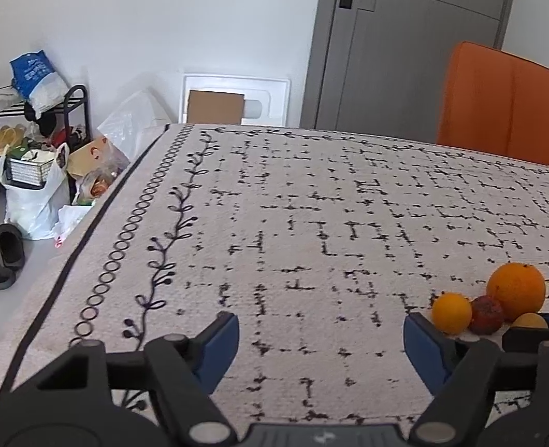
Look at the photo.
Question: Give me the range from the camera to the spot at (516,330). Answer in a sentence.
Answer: The spot at (516,330) is at a depth of 0.176 m.

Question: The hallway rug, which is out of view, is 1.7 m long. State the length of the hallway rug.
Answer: 1.7 m

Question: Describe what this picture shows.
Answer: An open black gripper with blue-grey fingertips is over a pale patterned tablecloth with a few round orange and reddish fruit-like items at the right, while an orange chair back, a grey door or cabinet and some bags are in the background.

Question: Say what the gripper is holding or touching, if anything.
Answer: Nothing; the gripper is empty.

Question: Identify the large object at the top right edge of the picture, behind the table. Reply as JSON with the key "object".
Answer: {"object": "orange chair back"}

